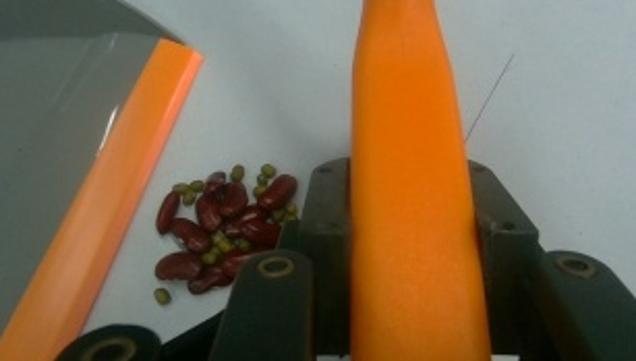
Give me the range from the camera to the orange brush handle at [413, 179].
8.5 cm
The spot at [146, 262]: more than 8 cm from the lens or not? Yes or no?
yes
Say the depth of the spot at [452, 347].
6.9 cm
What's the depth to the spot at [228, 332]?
5.9 cm
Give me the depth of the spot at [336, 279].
7.8 cm
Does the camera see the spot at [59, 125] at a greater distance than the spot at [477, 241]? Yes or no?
yes
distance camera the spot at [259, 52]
18.3 cm
